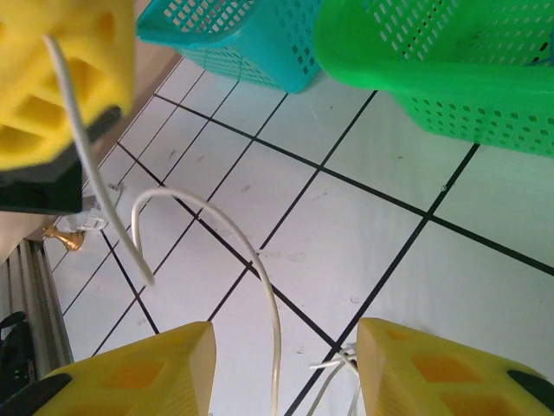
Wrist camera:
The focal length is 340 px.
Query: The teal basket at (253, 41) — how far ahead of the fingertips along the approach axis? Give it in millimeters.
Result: 226 mm
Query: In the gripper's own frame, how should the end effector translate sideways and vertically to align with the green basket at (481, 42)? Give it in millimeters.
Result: right: 145 mm, up: 72 mm
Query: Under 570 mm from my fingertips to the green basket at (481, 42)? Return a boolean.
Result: true
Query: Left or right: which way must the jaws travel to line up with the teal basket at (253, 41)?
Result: left
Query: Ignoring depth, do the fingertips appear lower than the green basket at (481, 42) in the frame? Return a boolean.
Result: true
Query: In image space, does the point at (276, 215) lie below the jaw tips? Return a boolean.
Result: false
